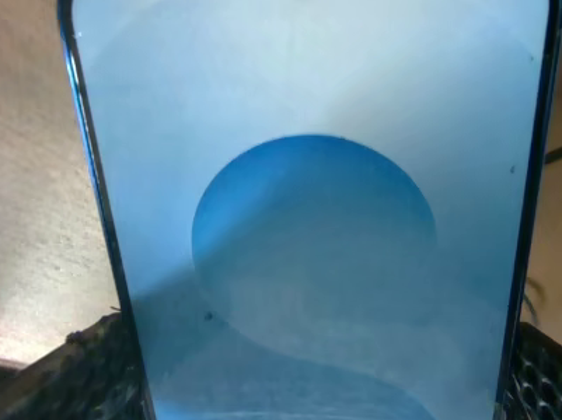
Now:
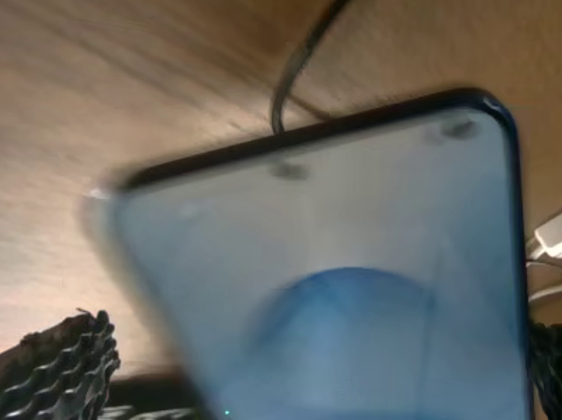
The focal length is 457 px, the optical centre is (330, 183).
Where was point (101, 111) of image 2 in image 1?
hidden
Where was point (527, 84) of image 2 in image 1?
out of view
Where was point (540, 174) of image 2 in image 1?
out of view
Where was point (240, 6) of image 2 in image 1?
hidden
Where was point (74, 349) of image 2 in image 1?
on the gripper
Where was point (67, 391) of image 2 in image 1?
on the gripper
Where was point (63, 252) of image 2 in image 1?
hidden
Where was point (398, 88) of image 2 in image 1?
hidden
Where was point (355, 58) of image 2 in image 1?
hidden
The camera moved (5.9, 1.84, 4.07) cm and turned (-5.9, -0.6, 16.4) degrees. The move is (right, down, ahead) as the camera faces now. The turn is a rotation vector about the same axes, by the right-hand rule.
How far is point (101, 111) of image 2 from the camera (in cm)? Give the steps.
In image 1: hidden, so can't triangulate
Depth ≈ 17.3 cm
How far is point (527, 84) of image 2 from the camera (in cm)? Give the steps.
In image 1: out of view, so can't triangulate
Depth ≈ 25.0 cm
